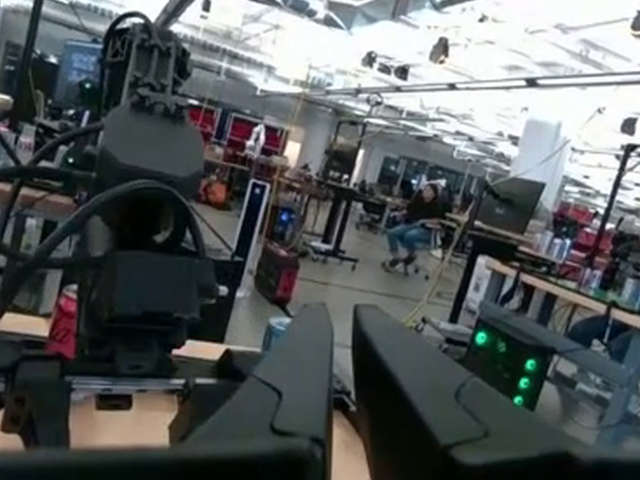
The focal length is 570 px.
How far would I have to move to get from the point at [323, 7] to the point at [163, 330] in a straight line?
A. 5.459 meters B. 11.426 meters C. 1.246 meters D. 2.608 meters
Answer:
A
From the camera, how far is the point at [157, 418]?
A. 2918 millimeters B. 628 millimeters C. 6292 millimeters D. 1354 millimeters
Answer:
B
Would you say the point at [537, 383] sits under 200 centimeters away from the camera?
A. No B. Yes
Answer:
A
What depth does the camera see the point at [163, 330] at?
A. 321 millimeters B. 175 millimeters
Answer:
A
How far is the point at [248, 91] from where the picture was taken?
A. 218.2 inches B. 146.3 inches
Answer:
A
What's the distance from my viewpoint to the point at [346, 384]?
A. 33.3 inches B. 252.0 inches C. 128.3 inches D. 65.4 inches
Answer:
A
